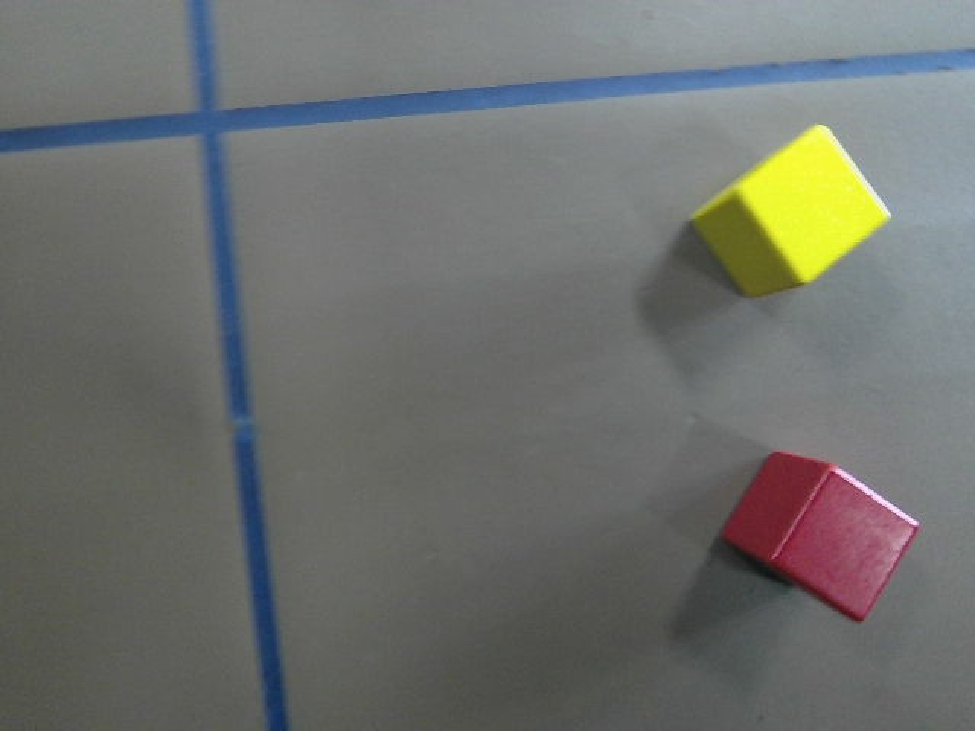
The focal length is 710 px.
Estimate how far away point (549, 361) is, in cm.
33.1
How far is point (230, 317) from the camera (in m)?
0.318
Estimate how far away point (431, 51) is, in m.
0.328
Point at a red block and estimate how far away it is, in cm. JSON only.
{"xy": [808, 518], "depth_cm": 29.4}
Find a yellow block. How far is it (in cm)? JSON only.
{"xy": [800, 209], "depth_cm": 29.0}
